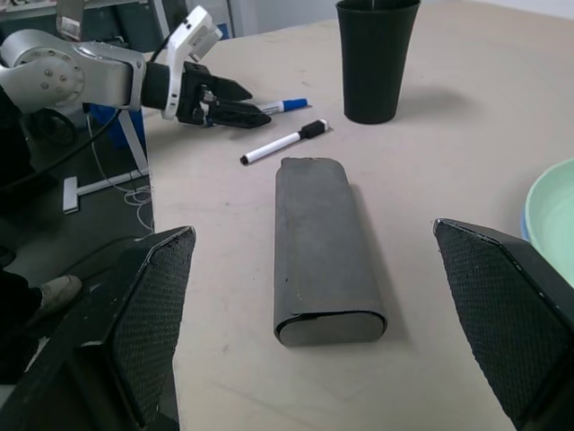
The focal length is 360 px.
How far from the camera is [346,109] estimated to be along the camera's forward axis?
1.330 ft

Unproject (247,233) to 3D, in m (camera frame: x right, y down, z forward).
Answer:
(-0.028, 0.015, 0.281)

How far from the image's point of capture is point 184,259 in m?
0.092

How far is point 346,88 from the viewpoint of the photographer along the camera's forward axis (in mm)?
390

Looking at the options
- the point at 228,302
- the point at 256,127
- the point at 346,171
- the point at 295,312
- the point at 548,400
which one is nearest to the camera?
the point at 548,400

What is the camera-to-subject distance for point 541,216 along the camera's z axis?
24.1cm

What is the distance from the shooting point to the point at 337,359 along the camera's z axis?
19.8 cm

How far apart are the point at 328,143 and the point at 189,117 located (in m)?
0.162

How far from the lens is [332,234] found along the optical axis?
22.9cm

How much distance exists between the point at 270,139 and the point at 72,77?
0.200 m

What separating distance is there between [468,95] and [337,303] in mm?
359

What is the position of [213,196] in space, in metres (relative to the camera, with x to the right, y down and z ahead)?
(-0.063, -0.017, 0.324)

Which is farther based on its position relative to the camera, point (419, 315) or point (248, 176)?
point (248, 176)

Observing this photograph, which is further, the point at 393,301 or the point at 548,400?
the point at 393,301

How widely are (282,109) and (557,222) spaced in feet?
1.001

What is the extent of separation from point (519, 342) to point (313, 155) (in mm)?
305

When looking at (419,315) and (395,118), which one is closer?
(419,315)

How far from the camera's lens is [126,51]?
366 millimetres

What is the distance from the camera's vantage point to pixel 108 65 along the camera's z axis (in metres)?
0.342

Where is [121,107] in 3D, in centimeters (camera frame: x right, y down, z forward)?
(-17.3, -11.6, 37.6)

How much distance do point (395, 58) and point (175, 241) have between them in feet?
1.164

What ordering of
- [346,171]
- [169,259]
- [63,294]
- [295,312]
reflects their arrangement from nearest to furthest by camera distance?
[169,259] → [295,312] → [346,171] → [63,294]

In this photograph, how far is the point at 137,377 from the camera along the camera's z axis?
0.209 feet
